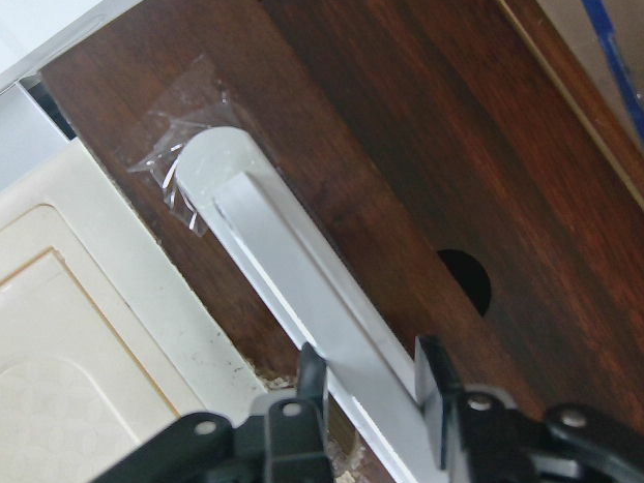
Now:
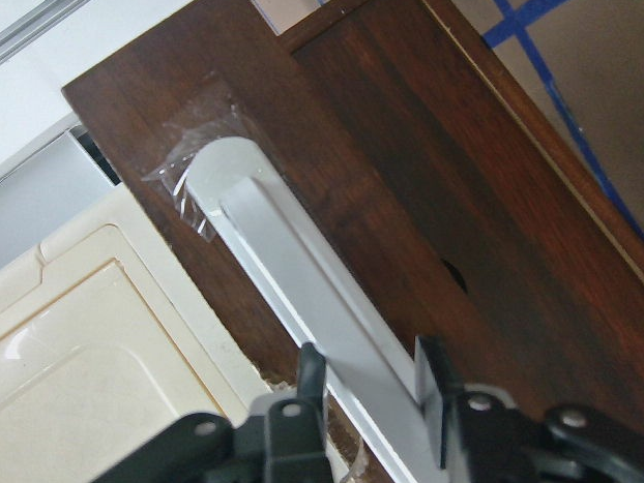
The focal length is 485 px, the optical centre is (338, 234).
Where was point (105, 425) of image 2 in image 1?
[46, 454]
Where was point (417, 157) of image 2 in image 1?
[436, 125]
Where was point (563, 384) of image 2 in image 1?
[599, 397]
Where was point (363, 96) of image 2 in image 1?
[370, 46]
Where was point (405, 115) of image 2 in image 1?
[421, 71]
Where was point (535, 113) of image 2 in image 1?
[579, 73]
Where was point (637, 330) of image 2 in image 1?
out of view
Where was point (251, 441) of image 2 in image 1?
on the gripper
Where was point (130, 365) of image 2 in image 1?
[77, 381]
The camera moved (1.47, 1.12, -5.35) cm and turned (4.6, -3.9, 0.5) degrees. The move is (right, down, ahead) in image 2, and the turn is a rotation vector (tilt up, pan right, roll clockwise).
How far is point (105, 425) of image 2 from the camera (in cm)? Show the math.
Same point in image 1: (46, 454)
Lens distortion: small
Corrected for the turn = (46, 454) rotated by (-4.6, 3.9, -0.5) degrees = (81, 496)
Shift in y = 496 - 425 = 71 px
Pixels from centre = 496 - 234 = 262 px
Depth = (focal length * move down - pixels from centre * move ahead) / shift = (485 * 1.12 - 262 * (-5.35)) / 71 = (543.2 - (-1401.7)) / 71 = 1944.9 / 71 = 27.4 cm
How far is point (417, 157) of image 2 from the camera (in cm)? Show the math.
Same point in image 1: (436, 125)
Lens distortion: small
Corrected for the turn = (436, 125) rotated by (-4.6, 3.9, -0.5) degrees = (468, 163)
Shift in x = 468 - 417 = 51 px
Pixels from centre = 468 - 338 = 130 px
Depth = (focal length * move right - pixels from centre * move ahead) / shift = (485 * 1.47 - 130 * (-5.35)) / 51 = (712.95 - (-695.5)) / 51 = 1408.45 / 51 = 27.6 cm
